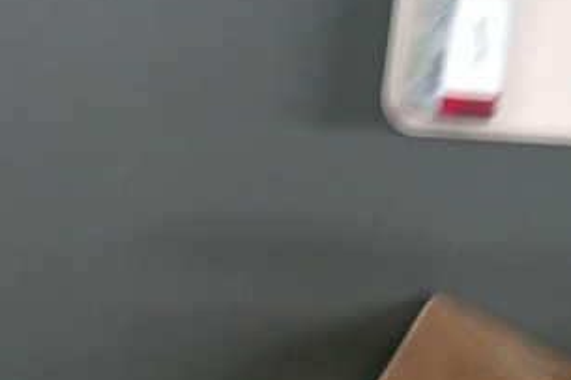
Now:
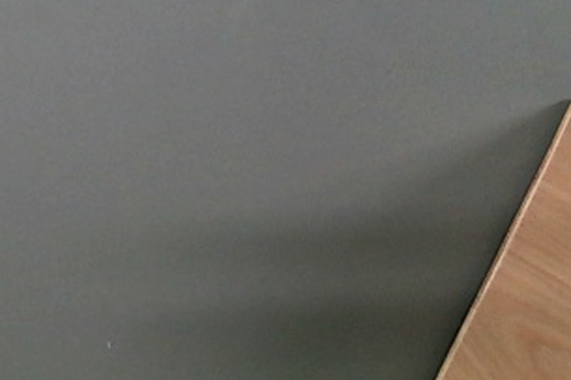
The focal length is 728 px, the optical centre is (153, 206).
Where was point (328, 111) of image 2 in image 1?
[199, 273]
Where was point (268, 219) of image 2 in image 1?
[132, 364]
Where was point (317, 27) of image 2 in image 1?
[195, 195]
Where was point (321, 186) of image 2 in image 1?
[185, 340]
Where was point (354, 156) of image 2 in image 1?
[220, 317]
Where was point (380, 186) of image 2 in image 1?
[242, 348]
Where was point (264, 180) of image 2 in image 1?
[132, 327]
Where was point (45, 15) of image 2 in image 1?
out of view
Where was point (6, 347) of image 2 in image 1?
out of view
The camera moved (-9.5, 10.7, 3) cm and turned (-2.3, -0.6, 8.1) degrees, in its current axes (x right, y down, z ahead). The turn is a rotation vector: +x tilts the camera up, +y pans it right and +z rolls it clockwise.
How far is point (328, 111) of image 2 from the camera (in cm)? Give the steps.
In image 1: (199, 273)
Lens distortion: small
With the camera's turn undone = (199, 273) rotated by (2.3, 0.6, -8.1) degrees = (213, 236)
Parallax in y = 236 - 111 = 125 px
Pixels from centre = 236 - 206 = 30 px
Depth = (focal length * move down - pixels from centre * move ahead) / parallax = (728 * 10.7 - 30 * 3) / 125 = (7789.6 - 90) / 125 = 7699.6 / 125 = 61.6 cm
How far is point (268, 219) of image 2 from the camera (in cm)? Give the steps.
In image 1: (132, 364)
Lens distortion: small
With the camera's turn undone = (132, 364) rotated by (2.3, 0.6, -8.1) degrees = (160, 335)
Parallax in y = 335 - 219 = 116 px
Pixels from centre = 335 - 206 = 129 px
Depth = (focal length * move down - pixels from centre * move ahead) / parallax = (728 * 10.7 - 129 * 3) / 116 = (7789.6 - 387) / 116 = 7402.6 / 116 = 63.8 cm
